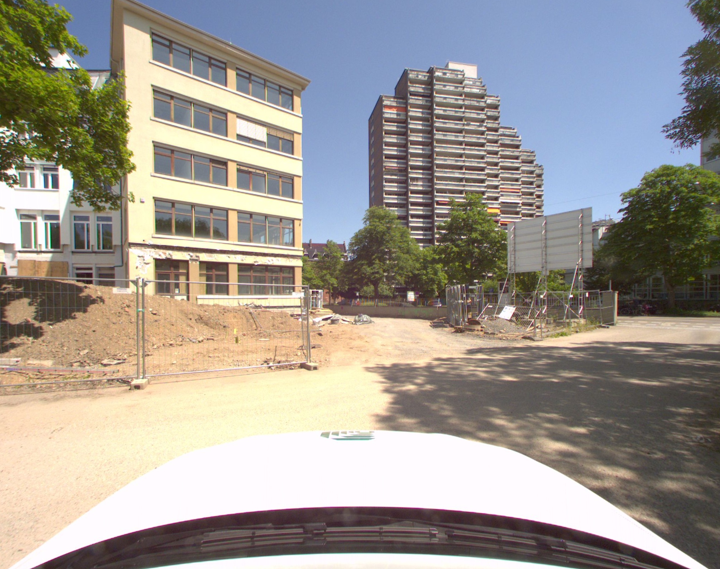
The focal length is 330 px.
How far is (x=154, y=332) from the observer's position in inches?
433

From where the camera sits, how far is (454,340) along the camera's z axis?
14.0m

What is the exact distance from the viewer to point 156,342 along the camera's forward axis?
10.5m

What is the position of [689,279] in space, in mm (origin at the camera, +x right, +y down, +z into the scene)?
(32837, -351, 35174)

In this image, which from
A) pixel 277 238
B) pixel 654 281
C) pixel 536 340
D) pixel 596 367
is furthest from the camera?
pixel 654 281

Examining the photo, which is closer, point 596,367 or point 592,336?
point 596,367

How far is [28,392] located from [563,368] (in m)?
10.8

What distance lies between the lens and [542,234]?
2249cm

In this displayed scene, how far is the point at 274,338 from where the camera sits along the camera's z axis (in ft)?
45.5

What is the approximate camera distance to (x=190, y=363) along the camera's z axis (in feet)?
25.8

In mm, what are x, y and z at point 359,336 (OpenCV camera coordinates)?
(-72, 2272, 14554)

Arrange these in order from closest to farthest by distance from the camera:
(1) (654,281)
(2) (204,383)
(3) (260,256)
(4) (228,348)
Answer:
(2) (204,383), (4) (228,348), (3) (260,256), (1) (654,281)

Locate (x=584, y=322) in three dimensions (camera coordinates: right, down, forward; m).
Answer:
(11.11, 1.91, 17.06)

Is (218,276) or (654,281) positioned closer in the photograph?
(218,276)

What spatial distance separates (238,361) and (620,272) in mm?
40616

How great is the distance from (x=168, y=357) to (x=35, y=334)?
11.9 ft

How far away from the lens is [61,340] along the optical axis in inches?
347

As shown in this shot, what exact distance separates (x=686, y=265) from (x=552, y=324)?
79.4 ft

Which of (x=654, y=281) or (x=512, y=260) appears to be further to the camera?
(x=654, y=281)

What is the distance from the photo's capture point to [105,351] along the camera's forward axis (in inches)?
359

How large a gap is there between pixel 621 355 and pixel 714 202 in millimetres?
4182

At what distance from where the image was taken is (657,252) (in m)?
32.1

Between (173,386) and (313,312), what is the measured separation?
25741 millimetres
